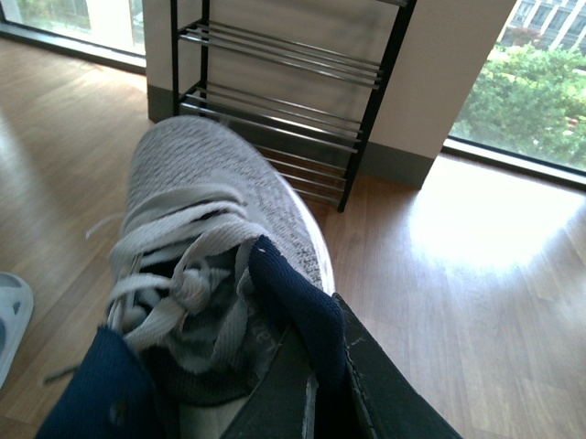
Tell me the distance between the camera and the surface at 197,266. approximately 113 millimeters
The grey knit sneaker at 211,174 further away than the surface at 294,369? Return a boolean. true
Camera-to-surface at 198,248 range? approximately 111 millimeters
